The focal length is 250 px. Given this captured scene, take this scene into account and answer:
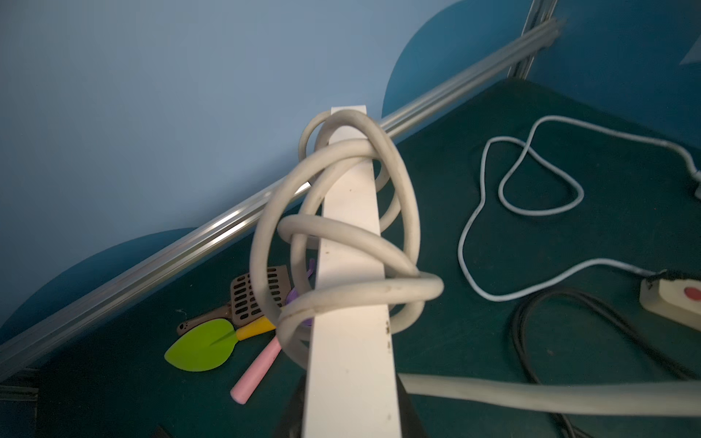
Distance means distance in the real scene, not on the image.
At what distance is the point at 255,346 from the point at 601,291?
0.49 metres

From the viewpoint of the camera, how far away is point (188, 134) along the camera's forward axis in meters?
0.32

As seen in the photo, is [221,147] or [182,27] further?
[221,147]

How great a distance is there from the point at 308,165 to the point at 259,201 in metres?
0.33

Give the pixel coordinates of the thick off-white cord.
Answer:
(410, 212)

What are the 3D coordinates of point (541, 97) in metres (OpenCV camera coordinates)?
(0.435, -0.292, 0.544)

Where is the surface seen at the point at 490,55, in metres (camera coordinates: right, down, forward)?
(0.305, -0.359, 0.515)

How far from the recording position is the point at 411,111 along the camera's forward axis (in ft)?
1.52

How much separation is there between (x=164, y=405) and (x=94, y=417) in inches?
4.25

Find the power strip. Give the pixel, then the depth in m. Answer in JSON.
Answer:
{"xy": [352, 265], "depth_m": 0.084}

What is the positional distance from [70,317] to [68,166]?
0.20 m

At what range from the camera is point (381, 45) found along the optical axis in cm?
38.6

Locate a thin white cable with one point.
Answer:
[531, 212]

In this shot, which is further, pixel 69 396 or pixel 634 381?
pixel 69 396

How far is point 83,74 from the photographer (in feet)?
0.77

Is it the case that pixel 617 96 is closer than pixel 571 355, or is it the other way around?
pixel 571 355

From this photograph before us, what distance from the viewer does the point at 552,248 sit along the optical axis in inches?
14.56

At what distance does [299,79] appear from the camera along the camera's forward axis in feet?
1.15

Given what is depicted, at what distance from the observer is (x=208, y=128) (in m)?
0.32

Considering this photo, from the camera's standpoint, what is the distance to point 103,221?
12.66 inches
